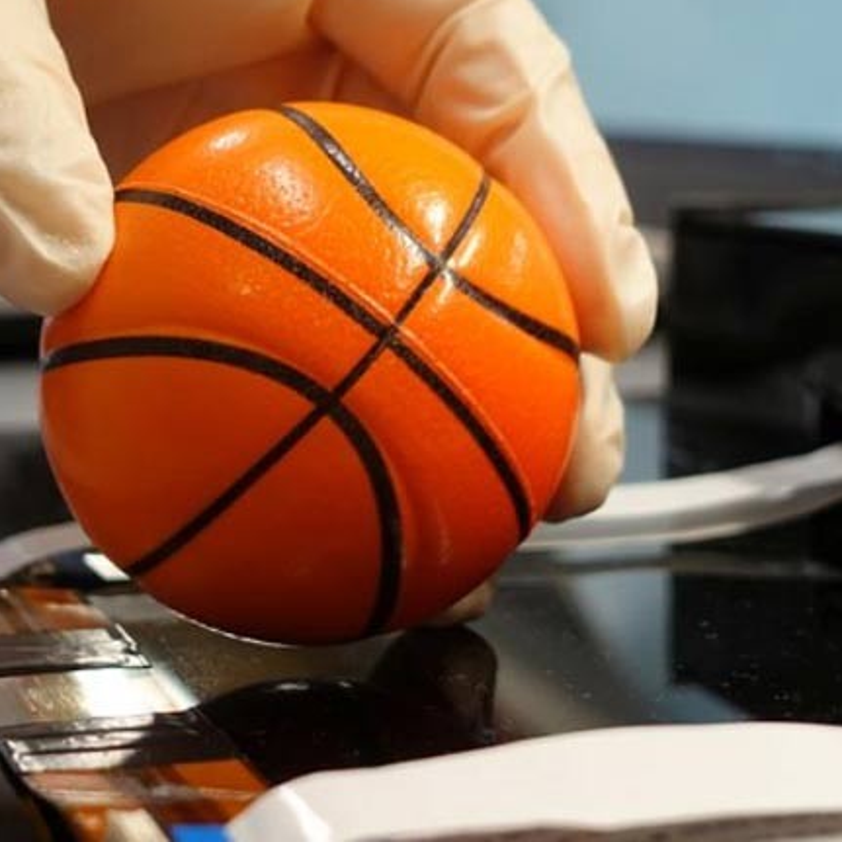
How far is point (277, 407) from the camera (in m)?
0.287
